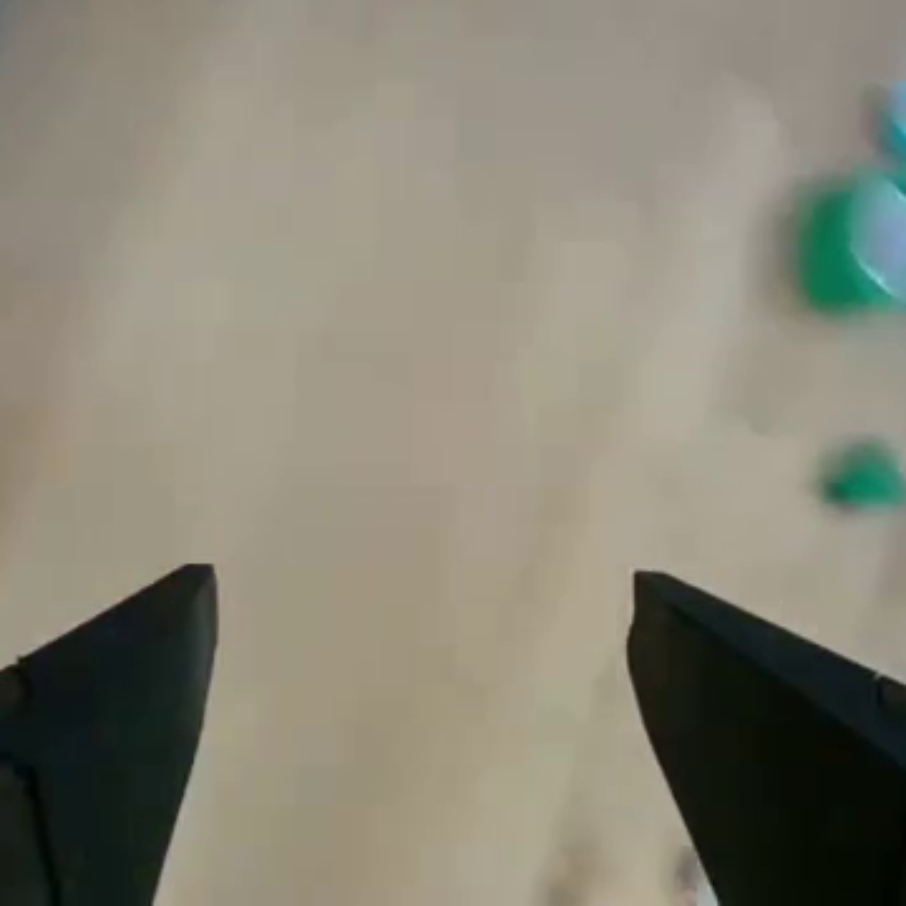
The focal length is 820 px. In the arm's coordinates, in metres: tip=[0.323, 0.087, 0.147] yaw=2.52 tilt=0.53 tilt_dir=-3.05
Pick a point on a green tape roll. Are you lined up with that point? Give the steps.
Green tape roll: pixel (869, 237)
Going straight down, the gripper lands at: (175, 519)
Offset right in the image ≈ 0.291 m
Offset up in the image ≈ 0.110 m
Image right, in the arm's axes = (cos(yaw), sin(yaw)) = (cos(2.52), sin(2.52)) = (-0.813, 0.582)
Image up, in the arm's axes = (-sin(yaw), cos(yaw)) = (-0.582, -0.813)
Move = offset right × image right + offset up × image up = 0.291 × (-0.813, 0.582) + 0.110 × (-0.582, -0.813) = (-0.301, 0.080) m
New position = tip + move = (0.323, 0.087) + (-0.301, 0.080) = (0.022, 0.167) m
Distance to move = √((-0.301)² + 0.080²) = 0.311 m
Lined up (within 0.02 m)? 0.311 ≥ 0.02, so no
